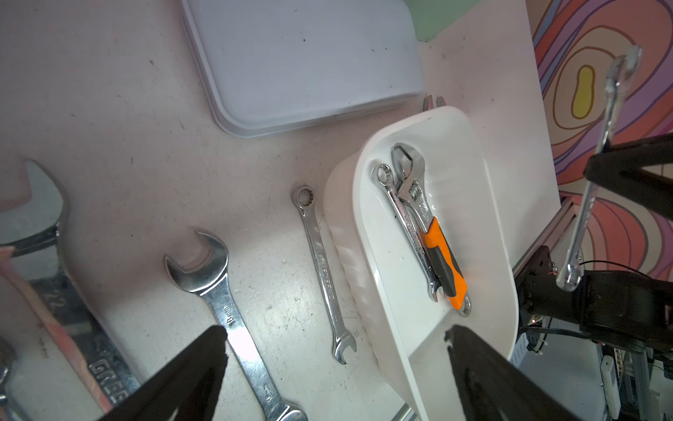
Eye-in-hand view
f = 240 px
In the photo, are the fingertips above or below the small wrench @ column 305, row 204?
The fingertips appear below the small wrench @ column 305, row 204 in the photo.
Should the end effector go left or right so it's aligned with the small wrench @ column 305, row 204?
Left, that's it.
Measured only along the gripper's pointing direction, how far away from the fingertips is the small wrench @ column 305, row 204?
That'd be 11.2 cm.
